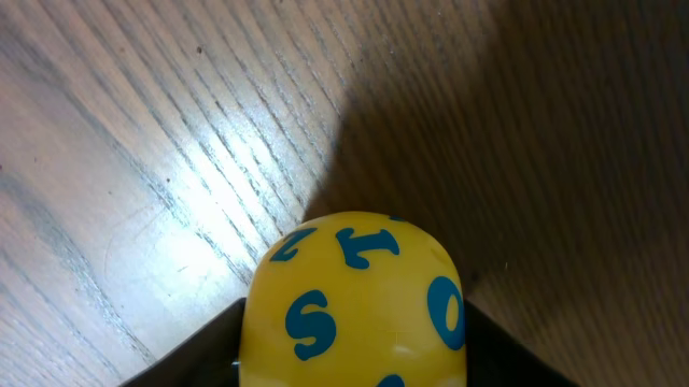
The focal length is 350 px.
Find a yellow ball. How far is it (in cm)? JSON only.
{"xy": [355, 310], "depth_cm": 7.0}
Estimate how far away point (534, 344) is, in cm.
13.6
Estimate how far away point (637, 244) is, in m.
0.118
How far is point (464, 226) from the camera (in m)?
0.118
